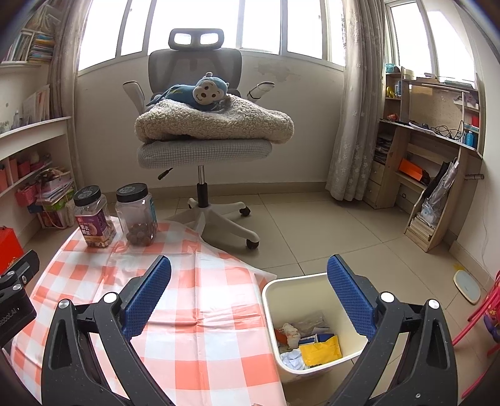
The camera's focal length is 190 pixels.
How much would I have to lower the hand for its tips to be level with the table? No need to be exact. About 0.25 meters
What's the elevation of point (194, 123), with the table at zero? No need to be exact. About 0.31 meters
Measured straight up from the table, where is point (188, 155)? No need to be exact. About 0.22 meters
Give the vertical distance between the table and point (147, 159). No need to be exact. About 0.22 meters
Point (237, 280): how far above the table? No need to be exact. About 0.00 meters
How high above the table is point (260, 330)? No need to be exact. About 0.00 meters
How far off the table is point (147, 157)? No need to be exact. About 0.22 meters
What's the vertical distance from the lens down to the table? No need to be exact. About 0.34 meters
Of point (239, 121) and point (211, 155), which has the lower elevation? Point (211, 155)
